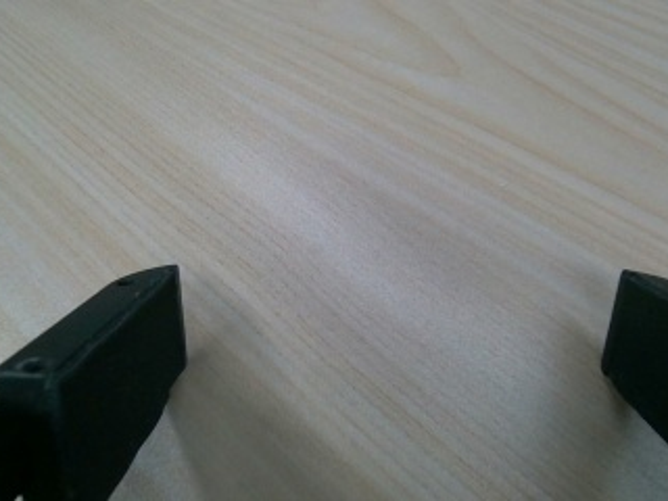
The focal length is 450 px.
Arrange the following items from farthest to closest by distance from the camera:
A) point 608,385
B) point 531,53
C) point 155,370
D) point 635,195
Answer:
1. point 531,53
2. point 635,195
3. point 608,385
4. point 155,370

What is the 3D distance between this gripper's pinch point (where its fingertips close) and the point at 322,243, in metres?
0.02

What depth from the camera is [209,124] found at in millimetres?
137

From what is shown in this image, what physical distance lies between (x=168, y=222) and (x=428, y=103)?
84 mm

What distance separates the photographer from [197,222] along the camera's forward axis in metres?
0.12

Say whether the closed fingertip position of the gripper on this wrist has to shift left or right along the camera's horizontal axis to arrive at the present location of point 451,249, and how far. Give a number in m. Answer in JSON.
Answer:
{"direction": "right", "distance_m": 0.018}

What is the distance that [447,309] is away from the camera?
10.8 centimetres

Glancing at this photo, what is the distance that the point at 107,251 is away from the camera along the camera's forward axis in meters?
0.12

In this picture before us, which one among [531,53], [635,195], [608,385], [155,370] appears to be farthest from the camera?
[531,53]

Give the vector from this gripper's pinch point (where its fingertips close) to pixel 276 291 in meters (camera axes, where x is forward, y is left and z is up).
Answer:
(0.000, 0.026, -0.001)

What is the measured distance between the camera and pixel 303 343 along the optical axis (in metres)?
0.11

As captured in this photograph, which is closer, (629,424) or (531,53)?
(629,424)

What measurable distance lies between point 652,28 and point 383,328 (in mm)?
140

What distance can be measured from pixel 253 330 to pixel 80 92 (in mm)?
100

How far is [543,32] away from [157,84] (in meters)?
0.13

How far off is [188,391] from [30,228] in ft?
0.21

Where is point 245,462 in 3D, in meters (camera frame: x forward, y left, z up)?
(0.095, 0.019, -0.045)

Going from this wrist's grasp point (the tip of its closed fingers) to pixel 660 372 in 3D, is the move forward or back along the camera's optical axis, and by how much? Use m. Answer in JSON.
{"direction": "back", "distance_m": 0.039}

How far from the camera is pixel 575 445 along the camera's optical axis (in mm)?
93

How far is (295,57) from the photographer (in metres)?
0.15

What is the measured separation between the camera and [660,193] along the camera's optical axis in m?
0.12

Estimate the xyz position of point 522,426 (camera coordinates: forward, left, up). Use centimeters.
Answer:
(9.5, -4.1, -3.8)

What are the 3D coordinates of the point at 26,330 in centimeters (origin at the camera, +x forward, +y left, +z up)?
(11.1, 7.4, -1.9)

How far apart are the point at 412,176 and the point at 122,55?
0.349 feet

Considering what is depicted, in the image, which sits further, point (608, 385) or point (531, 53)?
point (531, 53)

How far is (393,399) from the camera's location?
3.91 inches

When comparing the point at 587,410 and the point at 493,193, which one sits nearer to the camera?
the point at 587,410
